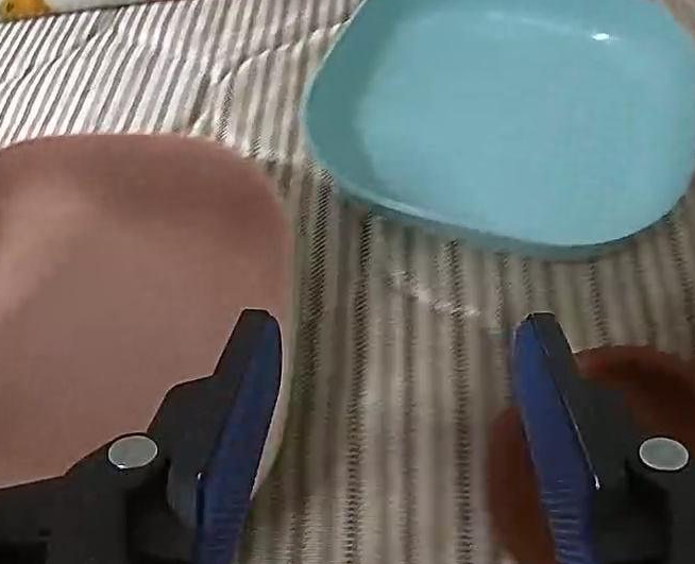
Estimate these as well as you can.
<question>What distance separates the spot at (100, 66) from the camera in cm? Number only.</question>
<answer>30.3</answer>
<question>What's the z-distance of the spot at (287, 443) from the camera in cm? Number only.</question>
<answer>19.8</answer>
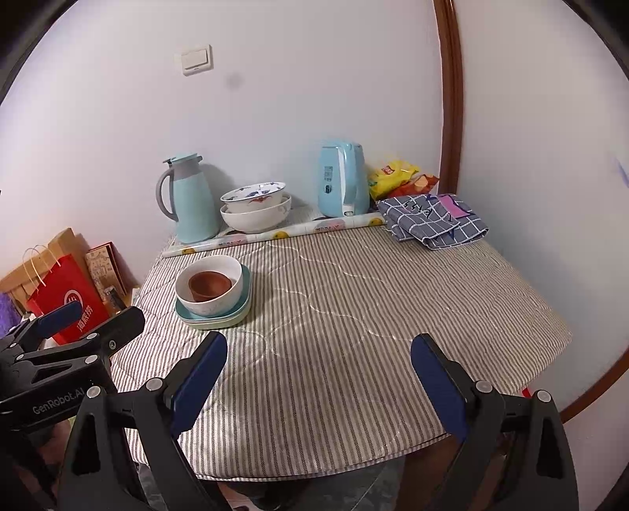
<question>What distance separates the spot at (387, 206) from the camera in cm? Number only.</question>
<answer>57.8</answer>
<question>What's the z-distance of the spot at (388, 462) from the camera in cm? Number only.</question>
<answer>21.1</answer>
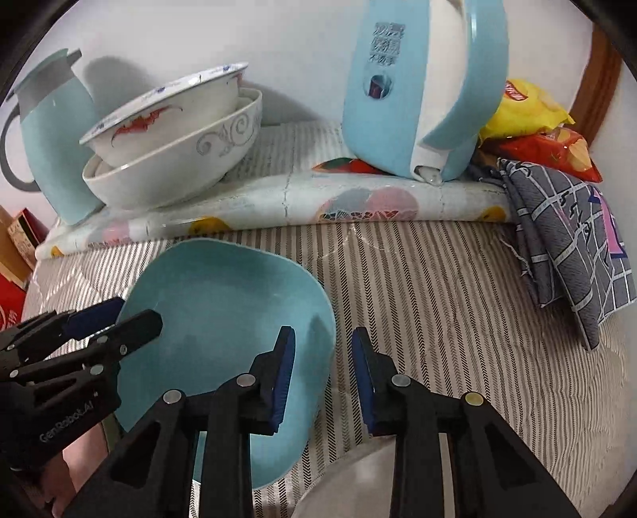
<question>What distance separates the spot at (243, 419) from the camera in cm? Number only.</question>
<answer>6.2</answer>
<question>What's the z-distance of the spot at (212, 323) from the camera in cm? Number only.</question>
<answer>14.7</answer>
